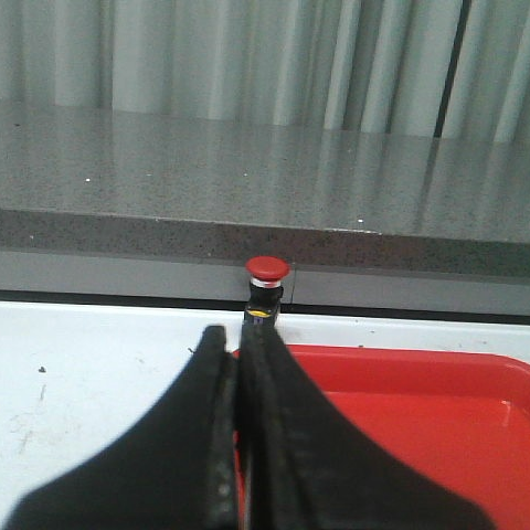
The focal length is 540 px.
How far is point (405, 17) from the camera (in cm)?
109.7
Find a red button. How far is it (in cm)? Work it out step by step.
Location: (265, 267)
Endpoints: (246, 268), (289, 268)
Span in the image = 289 − 246 = 43 px
True span ≈ 3.8 cm
Depth = focal length × true span ÷ span in the image = 540 × 3.8 ÷ 43 = 47.7 cm
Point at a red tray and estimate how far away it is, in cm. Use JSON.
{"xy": [480, 422], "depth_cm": 41.8}
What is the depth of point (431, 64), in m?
1.118
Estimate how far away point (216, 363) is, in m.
0.100
